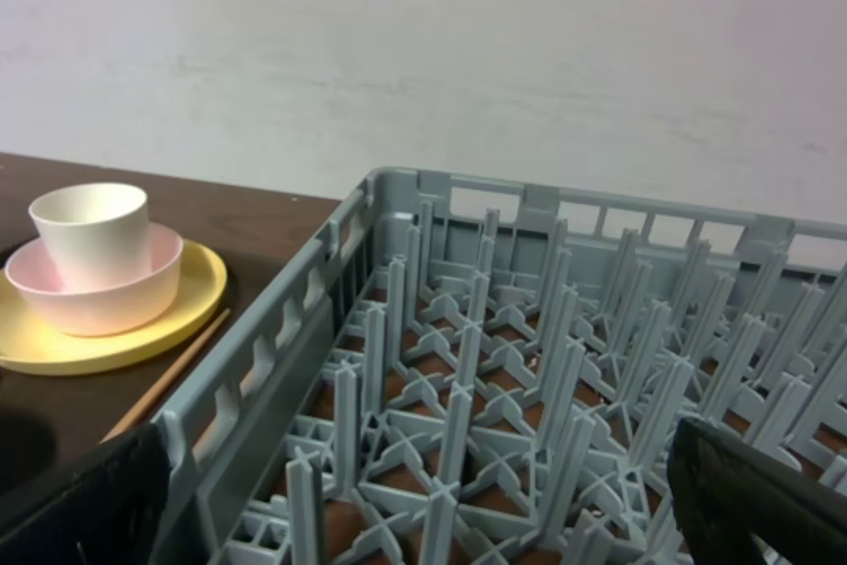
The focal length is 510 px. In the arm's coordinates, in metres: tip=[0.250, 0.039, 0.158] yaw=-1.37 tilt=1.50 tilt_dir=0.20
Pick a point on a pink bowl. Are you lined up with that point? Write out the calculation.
Pink bowl: pixel (101, 309)
Where the gripper would land if it went straight down: below the picture
Offset right in the picture ≈ -0.211 m
Offset up in the picture ≈ 0.232 m
Picture right, in the arm's axes = (cos(yaw), sin(yaw)) = (cos(-1.37), sin(-1.37)) = (0.199, -0.980)
Picture up, in the arm's axes = (-sin(yaw), cos(yaw)) = (0.980, 0.199)
Move = offset right × picture right + offset up × picture up = -0.211 × (0.199, -0.980) + 0.232 × (0.980, 0.199) = (0.185, 0.253) m
Target = tip + move = (0.250, 0.039) + (0.185, 0.253) = (0.435, 0.292) m
Distance to move = √(0.185² + 0.253²) = 0.313 m
Lined up (within 0.02 m)? 0.313 ≥ 0.02, so no
